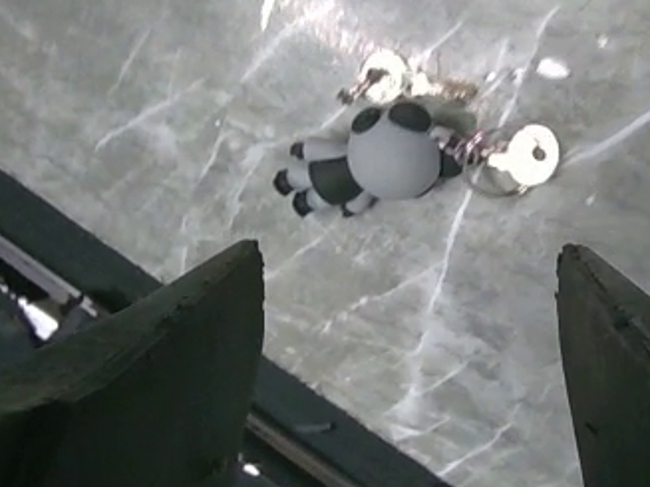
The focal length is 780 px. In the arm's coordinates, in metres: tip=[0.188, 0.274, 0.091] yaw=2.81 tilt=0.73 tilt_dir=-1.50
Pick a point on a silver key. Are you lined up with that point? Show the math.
Silver key: at (527, 158)
Spot straight below the gripper: (517, 171)
Offset right in the picture: about 0.003 m
Offset up in the picture: about 0.004 m
Picture right, in the arm's axes = (cos(yaw), sin(yaw)) = (cos(2.81), sin(2.81)) = (-0.946, 0.326)
Picture up, in the arm's axes = (-sin(yaw), cos(yaw)) = (-0.326, -0.946)
Move = offset right * picture right + offset up * picture up = 0.003 * (-0.946, 0.326) + 0.004 * (-0.326, -0.946) = (-0.004, -0.003) m
Goal = tip + move = (0.188, 0.274) + (-0.004, -0.003) = (0.184, 0.271) m
Distance to move = sqrt((-0.004)^2 + (-0.003)^2) = 0.005 m
Lined up (within 0.02 m)? 0.005 < 0.02, so yes
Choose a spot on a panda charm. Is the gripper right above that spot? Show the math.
Panda charm: at (376, 154)
Spot straight below the gripper: (517, 171)
Offset right in the picture: about -0.034 m
Offset up in the picture: about 0.007 m
Picture right, in the arm's axes = (cos(yaw), sin(yaw)) = (cos(2.81), sin(2.81)) = (-0.946, 0.326)
Picture up, in the arm's axes = (-sin(yaw), cos(yaw)) = (-0.326, -0.946)
Move = offset right * picture right + offset up * picture up = -0.034 * (-0.946, 0.326) + 0.007 * (-0.326, -0.946) = (0.030, -0.018) m
Goal = tip + move = (0.188, 0.274) + (0.030, -0.018) = (0.218, 0.256) m
Distance to move = sqrt(0.030^2 + (-0.018)^2) = 0.035 m
Lined up (within 0.02 m)? 0.035 >= 0.02, so no
